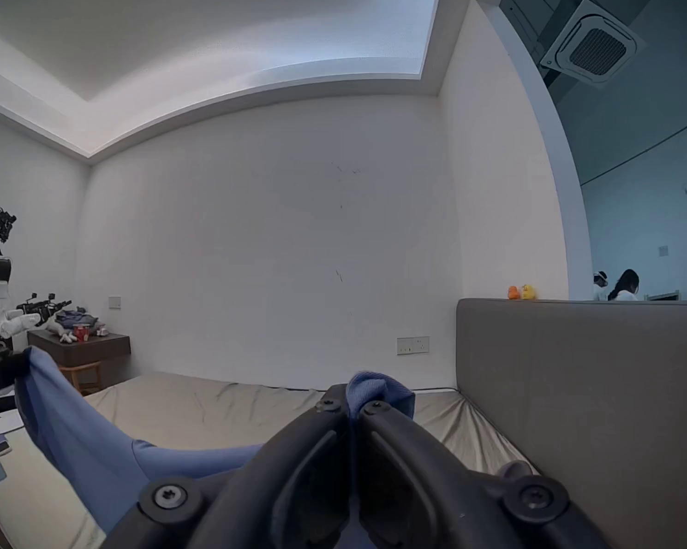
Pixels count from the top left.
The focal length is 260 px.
depth from camera for the spot at (272, 471)
(in metres)
Answer: 0.05 m
Estimate the true distance between the spot at (193, 137) and the spot at (240, 219). (in metres)
Answer: 0.87 m
the depth at the spot at (241, 383) (metres)?
Answer: 1.42 m
Which would the camera see as farther away: the spot at (193, 137) or the spot at (419, 272)?
Answer: the spot at (193, 137)
Looking at this photo, what's the depth of the spot at (240, 219) (metres)?
Answer: 1.50 m
Can you measure the spot at (421, 277) to the spot at (419, 272) (metres)?
Answer: 0.03 m
